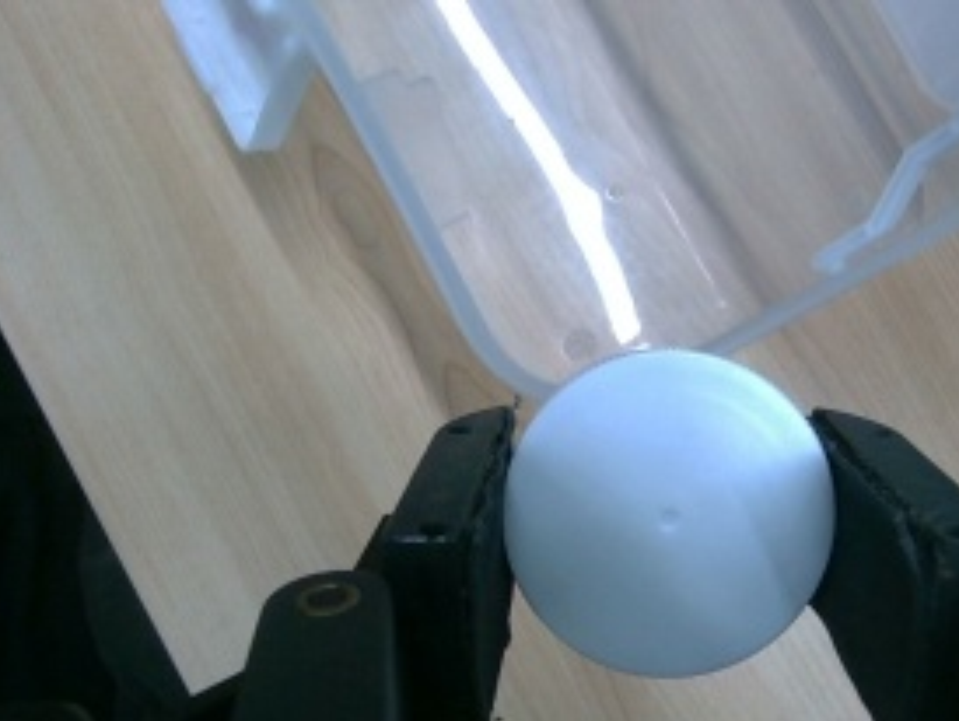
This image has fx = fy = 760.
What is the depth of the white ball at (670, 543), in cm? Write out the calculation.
True size ≈ 3.8 cm
Opposite edges: (670, 351), (670, 673)
Size in pixels = 673 − 351 = 322 px
Depth = focal length × true size / size in pixels = 760 × 3.8 / 322 = 9.0 cm
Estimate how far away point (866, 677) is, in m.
0.082
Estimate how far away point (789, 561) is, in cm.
8.8
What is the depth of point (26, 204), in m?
0.280
